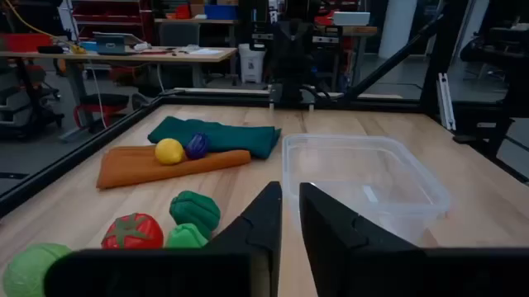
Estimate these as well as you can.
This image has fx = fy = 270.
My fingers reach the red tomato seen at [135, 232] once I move 13.6 cm left, 10.5 cm down and 11.5 cm forward.
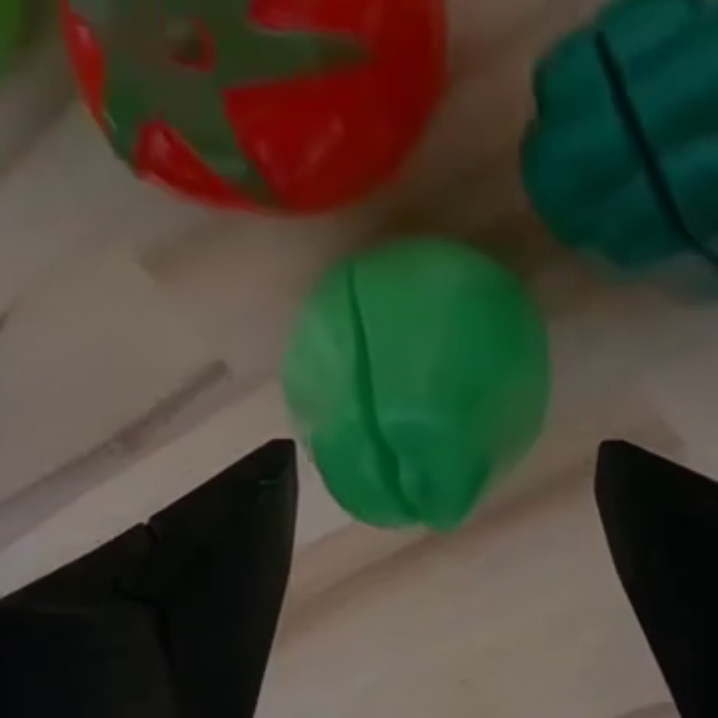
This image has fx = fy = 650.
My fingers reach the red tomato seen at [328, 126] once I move 1.8 cm left, 5.6 cm up and 0.9 cm back.
